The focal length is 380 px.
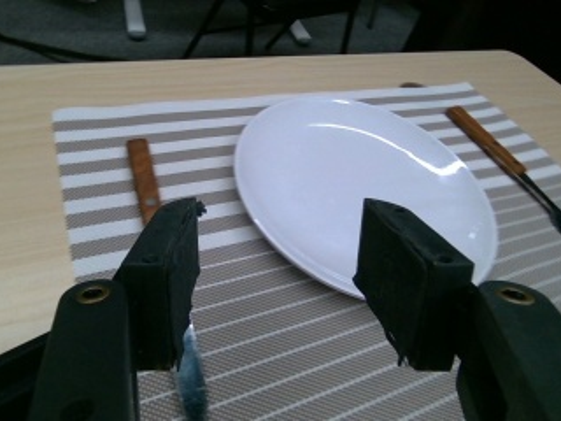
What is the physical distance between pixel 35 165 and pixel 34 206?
0.04m

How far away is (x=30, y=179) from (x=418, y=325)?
0.26 meters

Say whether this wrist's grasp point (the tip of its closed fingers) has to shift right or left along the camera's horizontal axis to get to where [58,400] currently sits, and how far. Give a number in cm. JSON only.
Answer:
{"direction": "left", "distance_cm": 2.8}

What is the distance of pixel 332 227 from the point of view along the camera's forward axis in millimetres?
273

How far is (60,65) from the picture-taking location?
320mm

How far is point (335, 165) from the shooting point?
31.4 cm

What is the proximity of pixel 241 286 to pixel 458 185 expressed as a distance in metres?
0.21

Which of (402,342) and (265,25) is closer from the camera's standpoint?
(402,342)

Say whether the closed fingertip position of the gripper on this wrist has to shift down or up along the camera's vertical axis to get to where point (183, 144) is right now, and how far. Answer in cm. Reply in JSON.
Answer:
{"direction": "up", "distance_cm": 5.9}

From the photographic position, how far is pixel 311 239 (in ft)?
0.85

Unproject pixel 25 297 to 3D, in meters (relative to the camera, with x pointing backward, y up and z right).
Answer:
(-0.194, -0.047, -0.138)

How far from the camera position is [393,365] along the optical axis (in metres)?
0.23

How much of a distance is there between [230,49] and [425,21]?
768 millimetres

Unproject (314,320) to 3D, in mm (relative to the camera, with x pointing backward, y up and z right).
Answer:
(-230, -66, 20)

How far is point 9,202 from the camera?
226mm

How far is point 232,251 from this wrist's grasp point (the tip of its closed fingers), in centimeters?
13.6

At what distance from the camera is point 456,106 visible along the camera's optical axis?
0.43 meters

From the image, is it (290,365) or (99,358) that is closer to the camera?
(99,358)

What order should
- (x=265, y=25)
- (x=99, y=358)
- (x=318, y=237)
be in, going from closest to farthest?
(x=99, y=358) < (x=318, y=237) < (x=265, y=25)

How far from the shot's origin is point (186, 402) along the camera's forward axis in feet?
0.60

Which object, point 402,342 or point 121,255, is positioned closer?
point 402,342

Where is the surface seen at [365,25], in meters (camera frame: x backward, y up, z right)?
(-1.997, 0.954, 0.433)

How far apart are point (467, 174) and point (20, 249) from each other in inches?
13.10

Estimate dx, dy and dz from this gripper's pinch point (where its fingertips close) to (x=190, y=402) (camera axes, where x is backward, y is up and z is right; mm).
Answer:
(-69, -87, -44)

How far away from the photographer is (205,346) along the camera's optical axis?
0.20m

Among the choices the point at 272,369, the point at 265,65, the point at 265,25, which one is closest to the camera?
the point at 272,369

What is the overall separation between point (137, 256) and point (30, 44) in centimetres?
163.8
